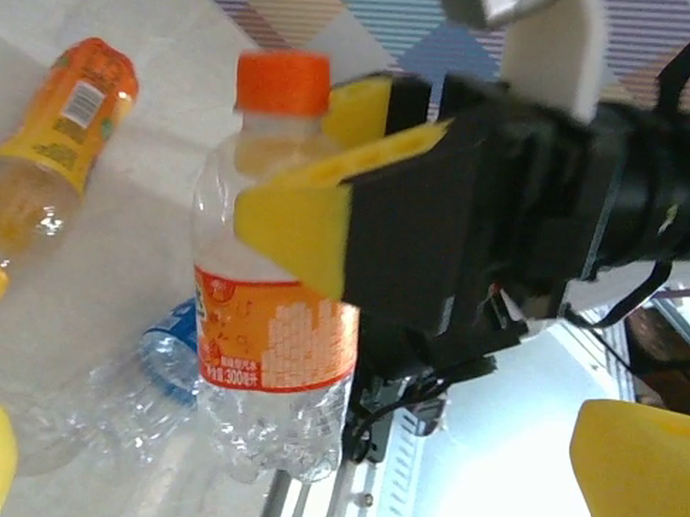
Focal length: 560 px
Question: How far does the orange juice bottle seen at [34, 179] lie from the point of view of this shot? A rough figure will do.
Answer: 13 inches.

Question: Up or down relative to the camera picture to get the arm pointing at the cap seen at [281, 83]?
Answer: Up.

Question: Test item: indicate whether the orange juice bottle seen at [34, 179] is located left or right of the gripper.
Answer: Left.

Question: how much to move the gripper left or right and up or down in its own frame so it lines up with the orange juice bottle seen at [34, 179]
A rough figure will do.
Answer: Left by 6 inches / down by 2 inches.

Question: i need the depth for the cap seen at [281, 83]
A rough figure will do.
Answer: 7 inches.

